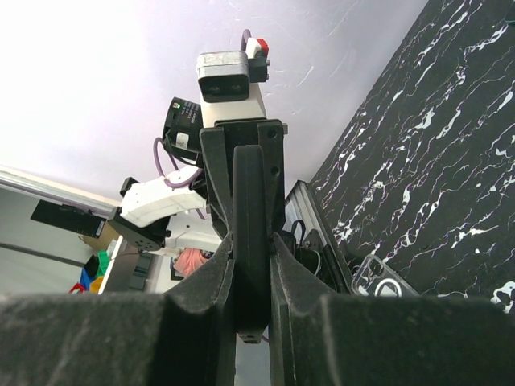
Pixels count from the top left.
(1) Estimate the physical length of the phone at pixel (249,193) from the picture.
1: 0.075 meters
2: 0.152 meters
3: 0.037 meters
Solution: 1
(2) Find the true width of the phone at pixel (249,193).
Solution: 0.012 meters.
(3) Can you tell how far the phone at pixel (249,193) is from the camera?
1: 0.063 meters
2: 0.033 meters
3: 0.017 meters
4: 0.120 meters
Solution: 4
